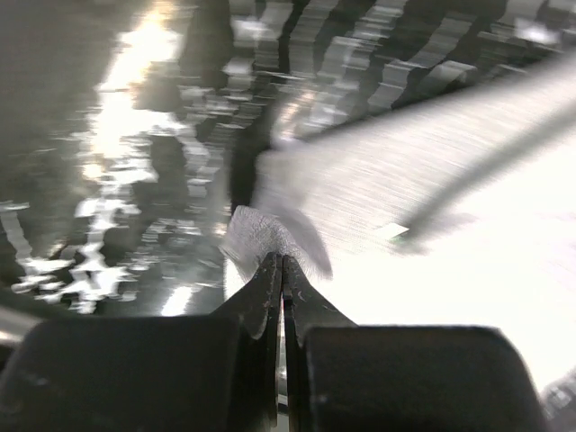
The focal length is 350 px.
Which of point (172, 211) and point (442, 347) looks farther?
point (172, 211)

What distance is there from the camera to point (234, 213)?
21.6 cm

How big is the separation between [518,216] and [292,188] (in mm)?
171

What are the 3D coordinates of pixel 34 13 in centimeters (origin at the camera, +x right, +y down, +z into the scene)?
(-12.0, -9.7, 16.5)

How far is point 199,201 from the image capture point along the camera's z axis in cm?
21.9

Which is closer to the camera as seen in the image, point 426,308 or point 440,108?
point 440,108

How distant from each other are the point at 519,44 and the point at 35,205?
298 mm

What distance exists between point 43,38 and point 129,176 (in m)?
0.078

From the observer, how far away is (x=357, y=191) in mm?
230

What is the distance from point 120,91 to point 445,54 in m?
0.181

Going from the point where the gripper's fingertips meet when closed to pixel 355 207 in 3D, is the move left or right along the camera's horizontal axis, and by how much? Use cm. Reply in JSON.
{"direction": "right", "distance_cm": 4.6}

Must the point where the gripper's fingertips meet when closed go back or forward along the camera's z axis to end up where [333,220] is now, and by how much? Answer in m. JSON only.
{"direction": "forward", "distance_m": 0.088}

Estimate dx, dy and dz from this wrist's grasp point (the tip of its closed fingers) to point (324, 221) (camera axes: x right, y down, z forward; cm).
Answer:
(2.6, -1.8, 8.8)

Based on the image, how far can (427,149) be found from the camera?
0.222 metres

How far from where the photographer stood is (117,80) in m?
0.182

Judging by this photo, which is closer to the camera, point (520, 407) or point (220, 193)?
point (520, 407)

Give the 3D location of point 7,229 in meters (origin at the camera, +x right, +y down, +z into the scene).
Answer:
(-0.172, 0.006, 0.212)

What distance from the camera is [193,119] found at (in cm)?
19.6

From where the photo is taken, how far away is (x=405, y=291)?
275mm

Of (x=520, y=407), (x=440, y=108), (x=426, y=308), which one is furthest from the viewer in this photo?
(x=426, y=308)

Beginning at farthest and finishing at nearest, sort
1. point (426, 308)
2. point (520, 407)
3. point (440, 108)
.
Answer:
point (426, 308) > point (440, 108) > point (520, 407)

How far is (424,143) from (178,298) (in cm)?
19.6

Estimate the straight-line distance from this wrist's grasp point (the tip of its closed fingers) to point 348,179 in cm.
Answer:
9.6

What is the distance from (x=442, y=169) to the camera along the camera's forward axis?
0.230 metres

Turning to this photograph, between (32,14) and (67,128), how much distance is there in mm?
53

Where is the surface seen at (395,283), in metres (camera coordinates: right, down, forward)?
(0.082, 0.049, 0.270)

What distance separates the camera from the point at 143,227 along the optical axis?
0.223 metres
